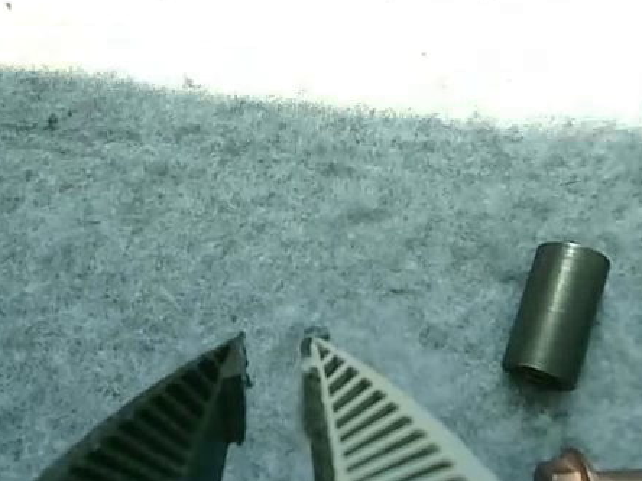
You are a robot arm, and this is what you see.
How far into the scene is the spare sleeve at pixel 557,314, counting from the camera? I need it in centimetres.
15.9 centimetres
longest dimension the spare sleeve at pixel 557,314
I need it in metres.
0.037 metres
